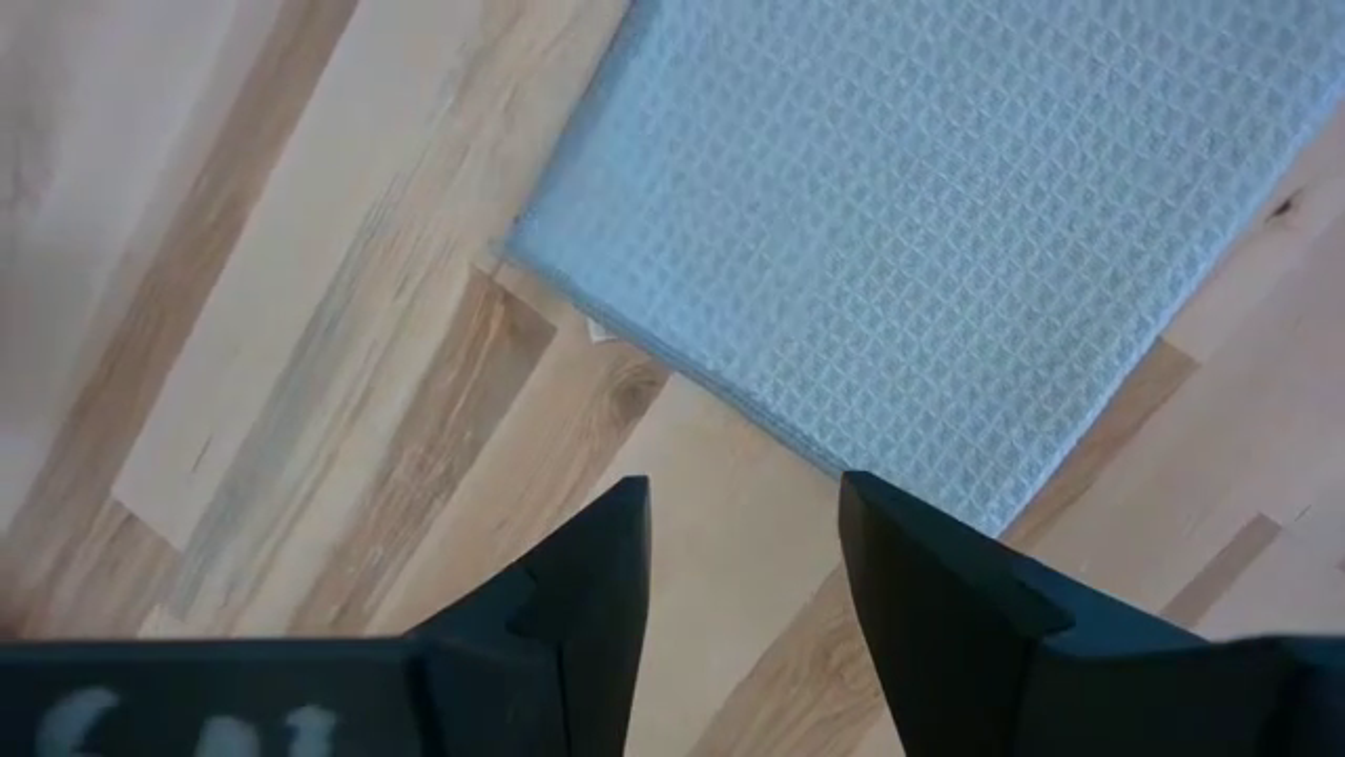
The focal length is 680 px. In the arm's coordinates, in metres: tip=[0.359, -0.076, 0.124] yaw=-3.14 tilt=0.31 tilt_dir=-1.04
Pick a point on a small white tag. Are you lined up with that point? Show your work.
Small white tag: at (604, 331)
Where the gripper would land: (768, 408)
Error right in the image ≈ -0.059 m
Error up in the image ≈ 0.027 m
Image right, in the arm's axes = (cos(yaw), sin(yaw)) = (cos(-3.14), sin(-3.14)) = (-1.000, -0.002)
Image up, in the arm's axes = (-sin(yaw), cos(yaw)) = (0.002, -1.000)
Move = error right × image right + error up × image up = -0.059 × (-1.000, -0.002) + 0.027 × (0.002, -1.000) = (0.059, -0.027) m
New position = tip + move = (0.359, -0.076) + (0.059, -0.027) = (0.418, -0.103) m
Distance to move = √(0.059² + (-0.027)²) = 0.065 m
Lined up (within 0.02 m)? 0.065 ≥ 0.02, so no
